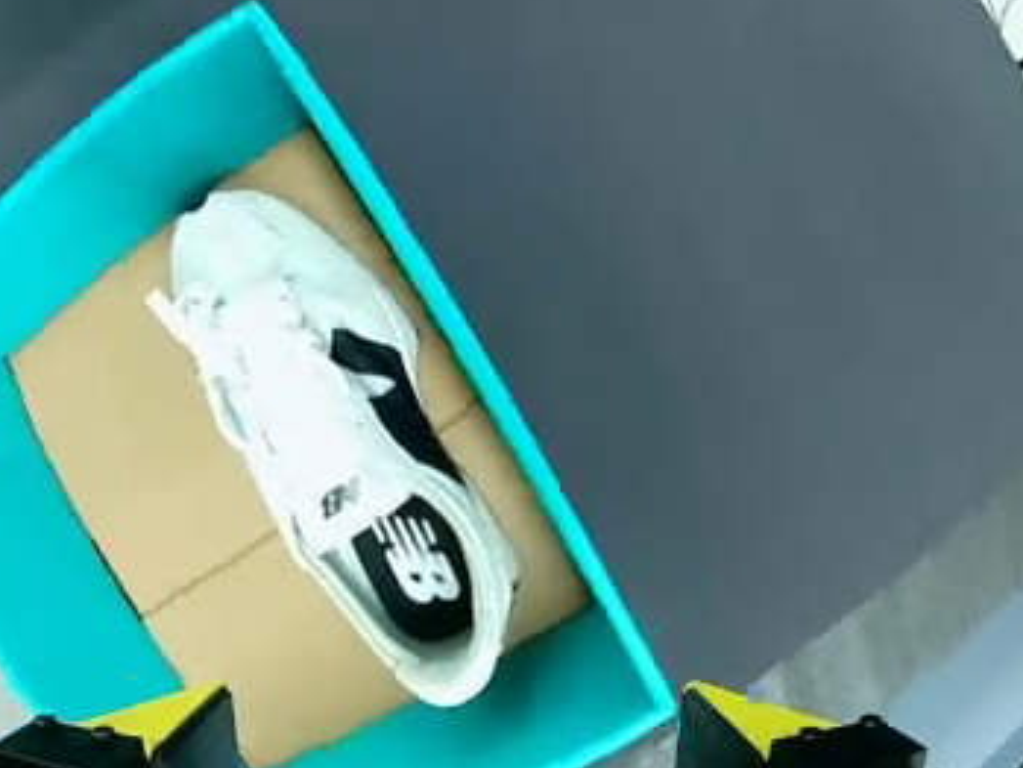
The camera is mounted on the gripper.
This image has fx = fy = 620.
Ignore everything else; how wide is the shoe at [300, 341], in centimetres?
8.7 centimetres, roughly.
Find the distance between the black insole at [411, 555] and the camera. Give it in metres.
I'd say 0.335 metres.
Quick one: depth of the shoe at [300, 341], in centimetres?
Looks like 27.4 centimetres.
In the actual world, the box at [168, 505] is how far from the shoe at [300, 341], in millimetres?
Approximately 180 millimetres.
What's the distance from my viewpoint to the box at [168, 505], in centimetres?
It's about 37.8 centimetres away.
